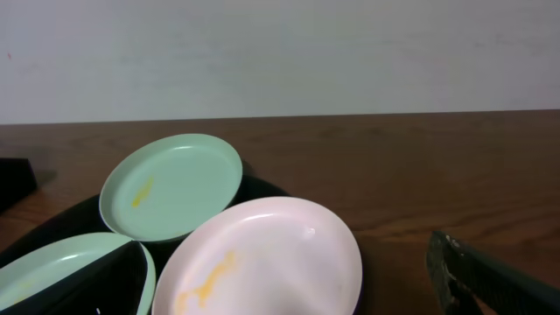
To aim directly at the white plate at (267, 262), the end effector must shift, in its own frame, down.
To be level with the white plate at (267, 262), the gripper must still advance 0.135 metres.
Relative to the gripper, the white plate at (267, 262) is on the left.
